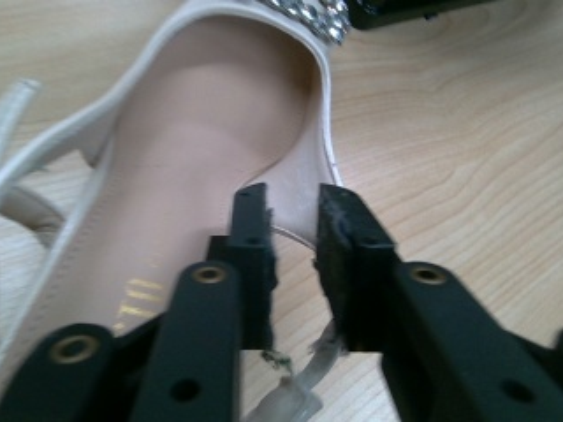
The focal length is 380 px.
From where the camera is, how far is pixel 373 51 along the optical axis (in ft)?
0.737

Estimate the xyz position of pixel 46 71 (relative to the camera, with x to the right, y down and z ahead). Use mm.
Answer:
(-95, -56, 147)

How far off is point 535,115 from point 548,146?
0.077 feet

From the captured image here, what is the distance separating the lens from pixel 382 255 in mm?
79

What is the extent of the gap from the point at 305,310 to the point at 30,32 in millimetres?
162

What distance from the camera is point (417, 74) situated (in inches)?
9.23

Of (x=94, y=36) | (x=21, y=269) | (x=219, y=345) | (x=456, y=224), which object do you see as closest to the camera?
(x=219, y=345)

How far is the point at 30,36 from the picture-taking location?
0.148 meters

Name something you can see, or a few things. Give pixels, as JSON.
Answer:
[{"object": "cream shoe", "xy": [190, 159]}]

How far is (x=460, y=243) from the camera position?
0.692ft

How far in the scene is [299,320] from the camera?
16.2 centimetres

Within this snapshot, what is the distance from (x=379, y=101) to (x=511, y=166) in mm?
99

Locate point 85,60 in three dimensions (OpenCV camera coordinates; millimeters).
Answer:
(-83, -63, 155)

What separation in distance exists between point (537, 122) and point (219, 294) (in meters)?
0.284

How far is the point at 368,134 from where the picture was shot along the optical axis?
0.206 metres

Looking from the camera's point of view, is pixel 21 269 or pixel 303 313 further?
pixel 303 313

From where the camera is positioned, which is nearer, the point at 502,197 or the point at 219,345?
the point at 219,345

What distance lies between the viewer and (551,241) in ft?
0.793
